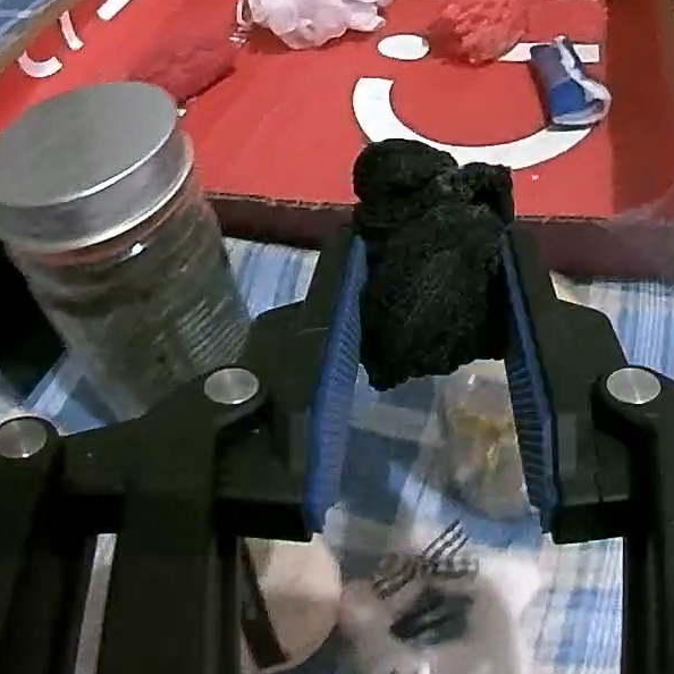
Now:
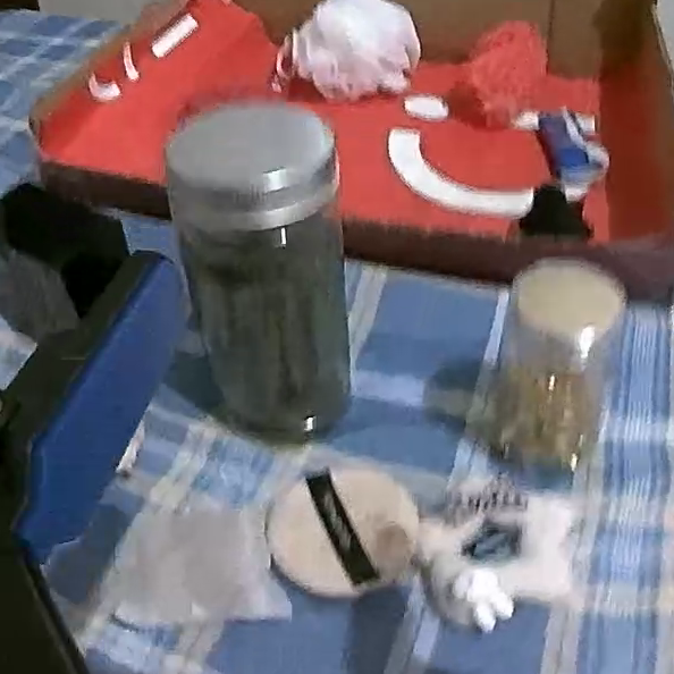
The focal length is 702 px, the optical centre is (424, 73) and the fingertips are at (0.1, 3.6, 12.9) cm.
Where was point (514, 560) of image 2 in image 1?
[457, 640]
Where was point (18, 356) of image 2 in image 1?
out of view
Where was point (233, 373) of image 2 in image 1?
[125, 410]
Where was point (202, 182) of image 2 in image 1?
[13, 198]
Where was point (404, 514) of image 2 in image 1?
[325, 578]
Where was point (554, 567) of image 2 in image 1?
[508, 648]
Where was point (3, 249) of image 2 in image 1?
out of view
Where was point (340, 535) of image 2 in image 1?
[247, 604]
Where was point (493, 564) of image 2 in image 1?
[430, 645]
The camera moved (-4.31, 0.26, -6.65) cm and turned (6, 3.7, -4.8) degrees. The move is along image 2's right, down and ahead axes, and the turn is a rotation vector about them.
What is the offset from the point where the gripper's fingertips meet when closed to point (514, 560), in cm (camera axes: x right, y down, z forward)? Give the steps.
Match in image 1: (457, 640)
Lens distortion: too large to triangulate
Estimated depth ≈ 19.1 cm
Right of the camera ≈ 3.0 cm
Down from the camera ≈ 16.2 cm
From the fingertips = (right, down, depth) − fingertips = (3.0, 16.2, 19.1) − (0.1, 3.6, 12.9) = (2.9, 12.6, 6.2) cm
Between the fingers? no
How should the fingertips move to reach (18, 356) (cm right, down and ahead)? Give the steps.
Match in image 1: out of view, so can't triangulate
Estimated depth ≈ 26.0 cm
Right of the camera ≈ -18.4 cm
Down from the camera ≈ 12.8 cm
From the fingertips = (right, down, depth) − fingertips = (-18.4, 12.8, 26.0) − (0.1, 3.6, 12.9) = (-18.5, 9.2, 13.1) cm
Between the fingers? no
